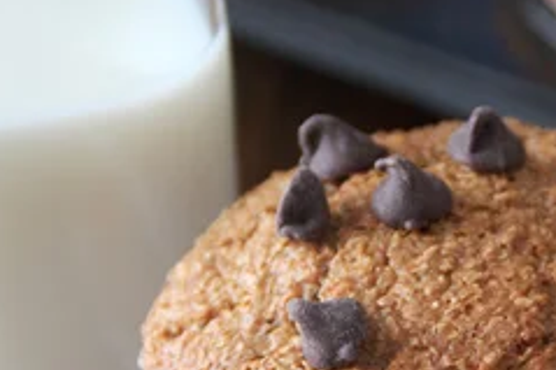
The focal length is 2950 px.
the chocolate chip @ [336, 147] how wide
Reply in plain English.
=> I'd say 0.010 m.
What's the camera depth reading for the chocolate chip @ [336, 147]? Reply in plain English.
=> Maybe 0.383 m.
